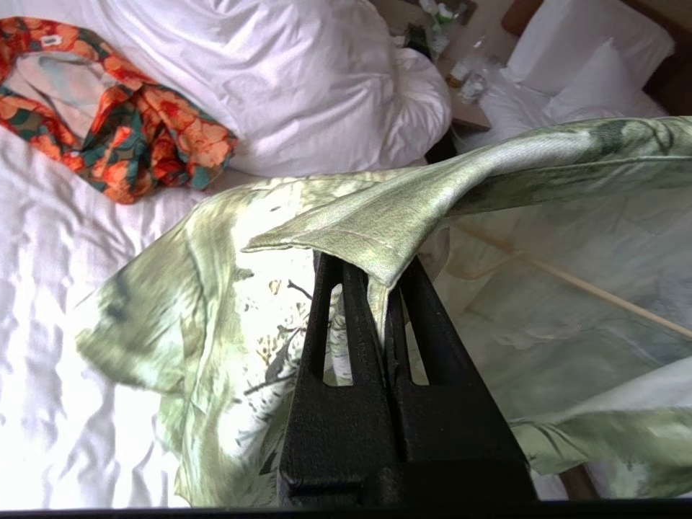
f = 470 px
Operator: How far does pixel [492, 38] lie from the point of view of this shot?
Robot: 2.006 metres
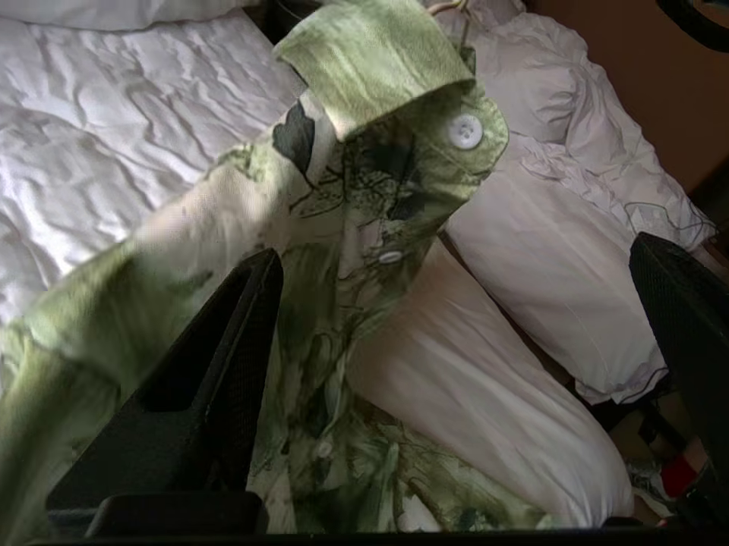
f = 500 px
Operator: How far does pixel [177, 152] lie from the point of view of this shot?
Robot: 0.702 metres
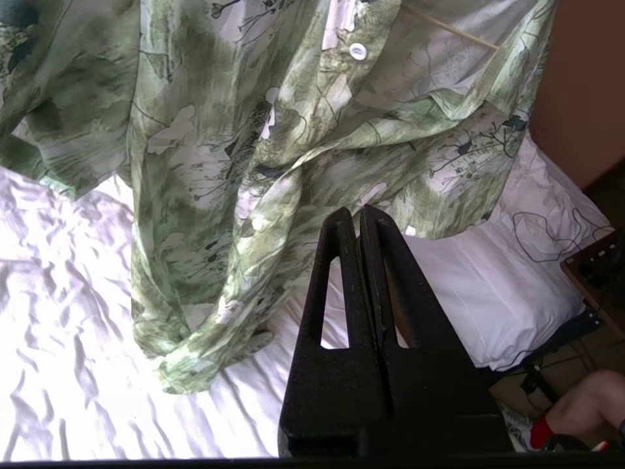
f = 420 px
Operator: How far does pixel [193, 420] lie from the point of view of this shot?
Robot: 0.659 metres
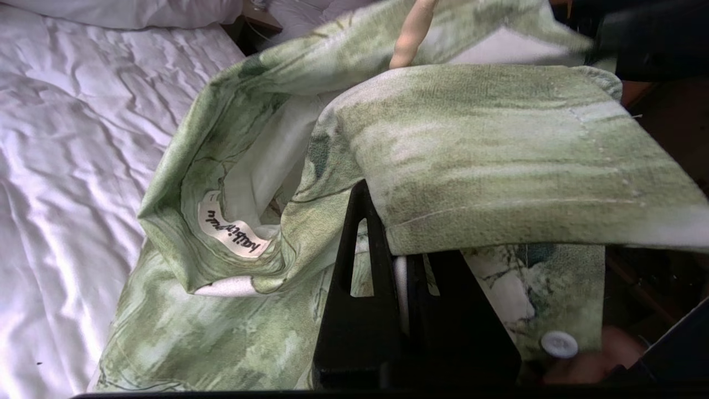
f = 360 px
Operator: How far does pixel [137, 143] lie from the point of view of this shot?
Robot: 0.558 metres
